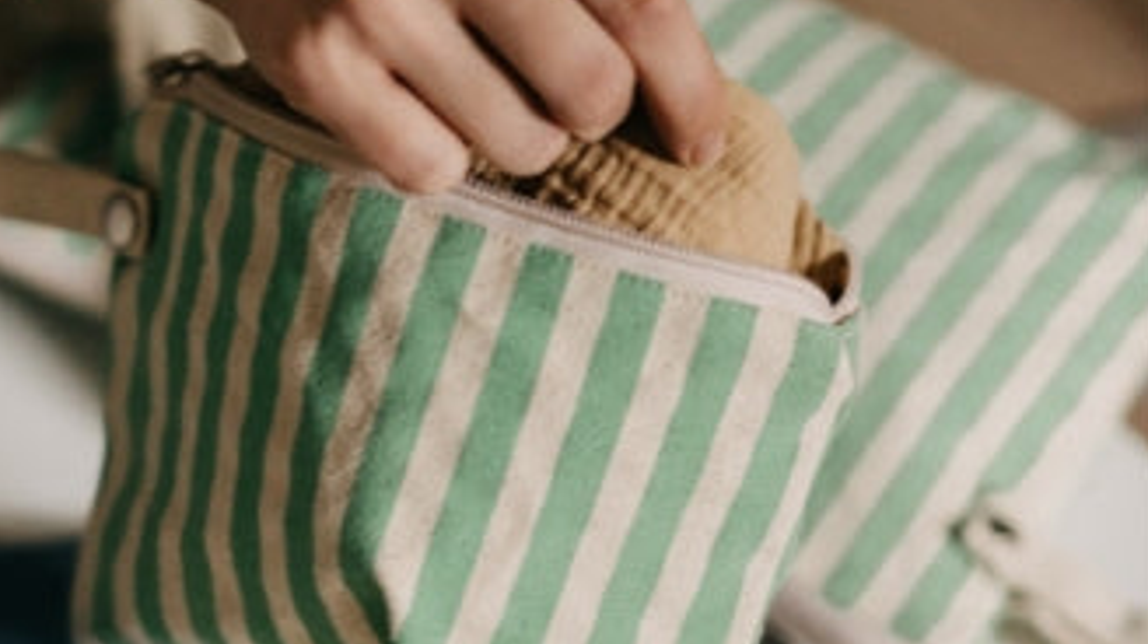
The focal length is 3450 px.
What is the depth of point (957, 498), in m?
0.94
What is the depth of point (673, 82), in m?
0.73
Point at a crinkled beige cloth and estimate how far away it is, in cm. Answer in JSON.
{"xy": [698, 197], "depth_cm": 74.9}
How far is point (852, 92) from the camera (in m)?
1.00
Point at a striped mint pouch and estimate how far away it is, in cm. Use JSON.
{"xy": [453, 460], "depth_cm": 76.0}
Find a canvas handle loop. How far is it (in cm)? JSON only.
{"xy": [43, 194], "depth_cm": 86.4}
